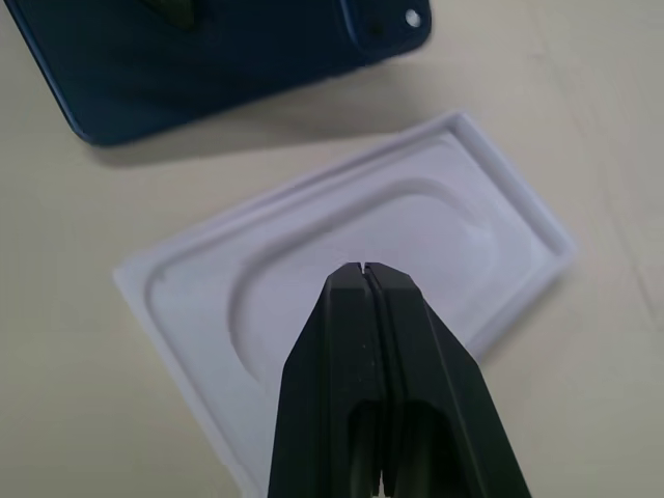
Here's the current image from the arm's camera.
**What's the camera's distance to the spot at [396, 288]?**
7.4 centimetres

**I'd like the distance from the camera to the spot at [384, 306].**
7.0 centimetres

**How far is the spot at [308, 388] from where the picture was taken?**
6.1 centimetres

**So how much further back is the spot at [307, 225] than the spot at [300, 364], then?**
10.4 centimetres

